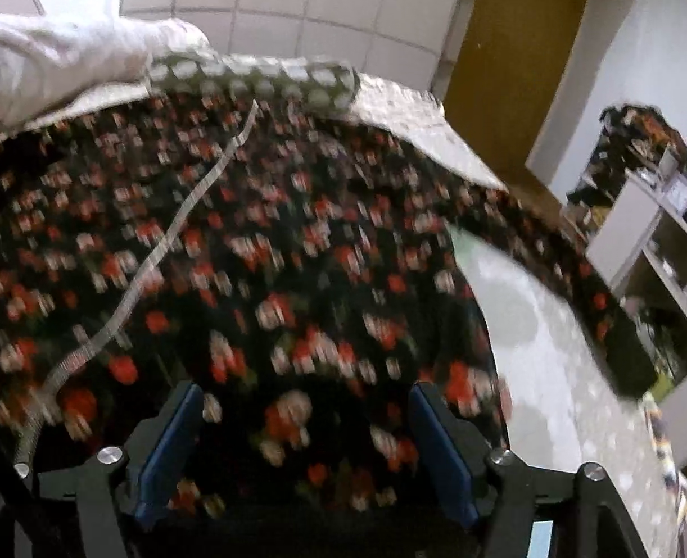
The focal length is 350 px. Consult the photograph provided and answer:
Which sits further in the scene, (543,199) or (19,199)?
(543,199)

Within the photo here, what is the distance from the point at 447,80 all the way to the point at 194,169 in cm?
269.6

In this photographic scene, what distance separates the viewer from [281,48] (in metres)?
1.91

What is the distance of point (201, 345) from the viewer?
165 mm

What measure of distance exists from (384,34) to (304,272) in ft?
7.71

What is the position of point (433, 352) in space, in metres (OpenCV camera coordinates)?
(0.058, 0.045, 0.210)

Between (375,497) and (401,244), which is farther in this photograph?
(401,244)

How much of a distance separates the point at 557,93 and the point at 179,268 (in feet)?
11.47

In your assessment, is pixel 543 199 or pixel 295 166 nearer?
pixel 295 166

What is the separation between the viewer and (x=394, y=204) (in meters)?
0.35

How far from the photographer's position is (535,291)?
0.34 meters

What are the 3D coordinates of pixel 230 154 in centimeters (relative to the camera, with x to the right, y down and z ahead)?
(-12.6, -14.4, 36.2)

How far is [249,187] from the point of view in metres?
0.31

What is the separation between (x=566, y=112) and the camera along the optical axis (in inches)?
90.32

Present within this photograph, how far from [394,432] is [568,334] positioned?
24.4 centimetres

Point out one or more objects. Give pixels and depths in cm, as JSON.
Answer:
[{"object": "brown wooden door", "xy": [513, 59], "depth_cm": 226.5}, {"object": "black floral garment", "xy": [256, 255], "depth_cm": 22.2}]

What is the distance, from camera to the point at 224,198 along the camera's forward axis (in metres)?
0.29

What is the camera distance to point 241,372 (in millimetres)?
169
